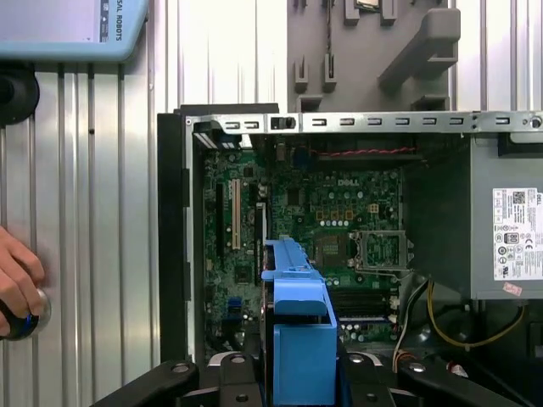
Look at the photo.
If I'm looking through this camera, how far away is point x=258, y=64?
0.442 m

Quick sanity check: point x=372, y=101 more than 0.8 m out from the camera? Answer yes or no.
no

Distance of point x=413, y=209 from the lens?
0.395 m

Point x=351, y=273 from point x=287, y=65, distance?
0.280 m

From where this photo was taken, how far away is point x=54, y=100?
0.445 m

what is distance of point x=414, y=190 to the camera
0.392 m

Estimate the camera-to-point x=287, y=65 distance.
0.439 m

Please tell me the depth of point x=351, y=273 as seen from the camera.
0.422 m

